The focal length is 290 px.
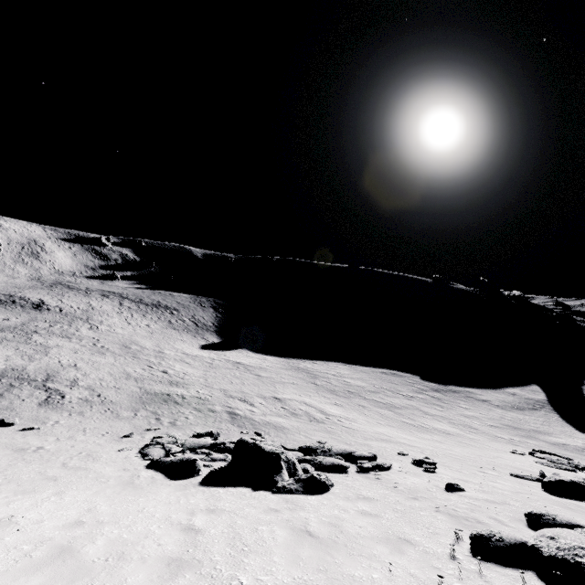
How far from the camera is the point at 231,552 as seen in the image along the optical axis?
16.9ft

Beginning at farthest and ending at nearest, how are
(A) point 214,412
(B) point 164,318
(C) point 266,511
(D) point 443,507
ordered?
(B) point 164,318
(A) point 214,412
(D) point 443,507
(C) point 266,511

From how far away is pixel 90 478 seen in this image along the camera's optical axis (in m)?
9.07

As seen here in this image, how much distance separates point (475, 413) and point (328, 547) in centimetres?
3412

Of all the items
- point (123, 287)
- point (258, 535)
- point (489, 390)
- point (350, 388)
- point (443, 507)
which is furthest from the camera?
point (123, 287)

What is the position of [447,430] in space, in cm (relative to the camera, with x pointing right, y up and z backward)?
(1342, -1191, -2533)

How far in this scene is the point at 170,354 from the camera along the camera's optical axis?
3778 centimetres

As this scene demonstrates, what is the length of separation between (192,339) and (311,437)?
38674 mm

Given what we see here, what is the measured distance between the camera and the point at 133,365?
95.3ft

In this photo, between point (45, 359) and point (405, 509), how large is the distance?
31.1 m

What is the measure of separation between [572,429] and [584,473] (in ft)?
57.8

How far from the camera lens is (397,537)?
6125mm

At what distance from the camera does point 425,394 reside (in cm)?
3703

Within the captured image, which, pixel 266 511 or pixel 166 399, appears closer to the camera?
pixel 266 511

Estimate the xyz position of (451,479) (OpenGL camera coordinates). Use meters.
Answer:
(5.74, -6.77, -10.59)

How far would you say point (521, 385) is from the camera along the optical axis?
4609 centimetres

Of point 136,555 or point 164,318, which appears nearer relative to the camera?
point 136,555

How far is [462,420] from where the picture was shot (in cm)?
2905

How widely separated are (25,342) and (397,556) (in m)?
38.2

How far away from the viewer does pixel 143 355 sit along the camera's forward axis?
3394 centimetres

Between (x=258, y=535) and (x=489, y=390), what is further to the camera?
(x=489, y=390)

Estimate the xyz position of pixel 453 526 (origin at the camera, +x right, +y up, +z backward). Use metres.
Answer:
(3.72, -5.40, -6.74)

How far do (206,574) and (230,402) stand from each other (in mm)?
19392
